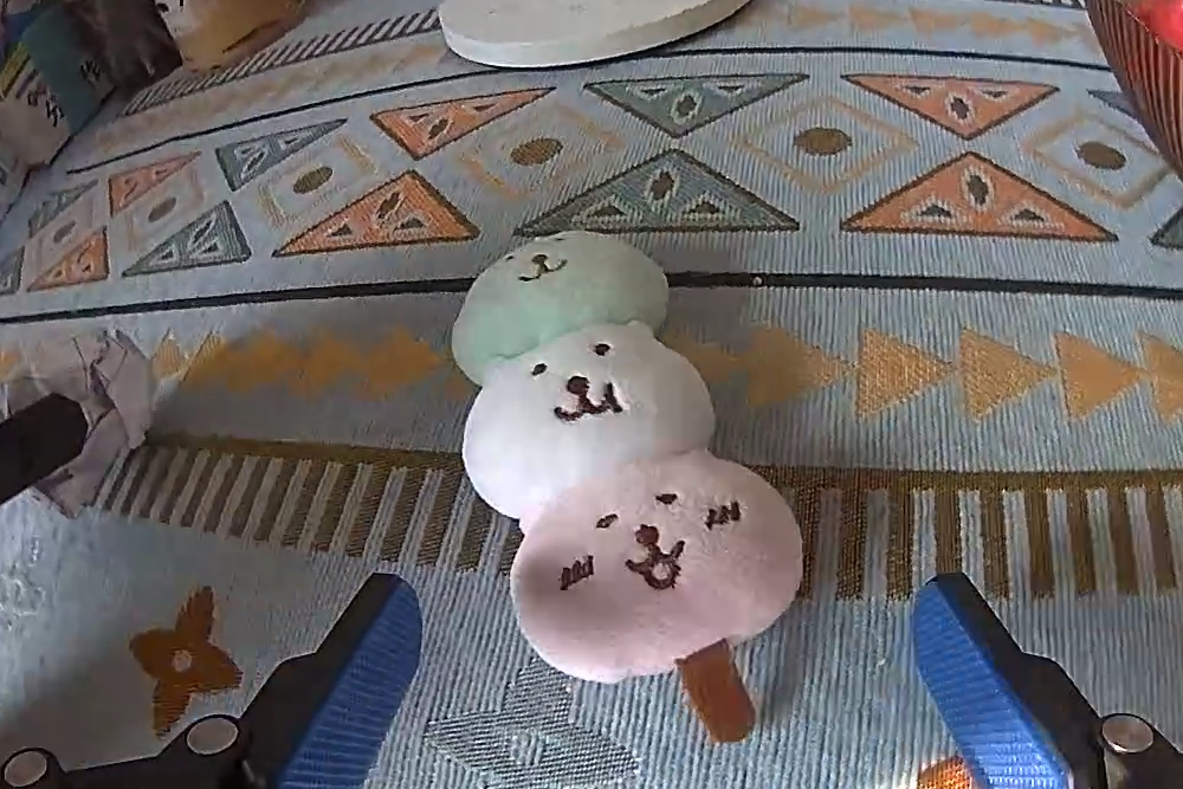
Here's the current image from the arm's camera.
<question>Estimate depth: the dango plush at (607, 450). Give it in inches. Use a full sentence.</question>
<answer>The distance between the lens and the dango plush at (607, 450) is 5.4 in.</answer>
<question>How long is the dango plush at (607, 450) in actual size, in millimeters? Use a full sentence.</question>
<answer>The longest visible dimension of the dango plush at (607, 450) is 51 mm.</answer>
